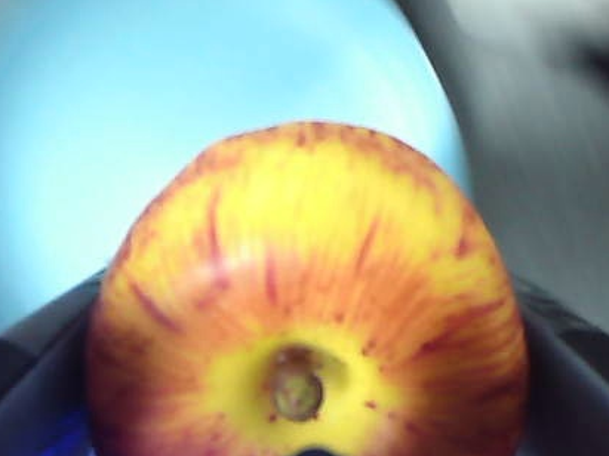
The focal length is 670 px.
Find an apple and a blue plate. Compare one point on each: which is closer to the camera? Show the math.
Apple: at (308, 295), depth ≈ 8.5 cm
Blue plate: at (180, 21), depth ≈ 27.4 cm
Depths: 8.5 < 27.4
Closer to the camera: apple
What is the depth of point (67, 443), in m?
0.100
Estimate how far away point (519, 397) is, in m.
0.095
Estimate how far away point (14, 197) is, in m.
0.269
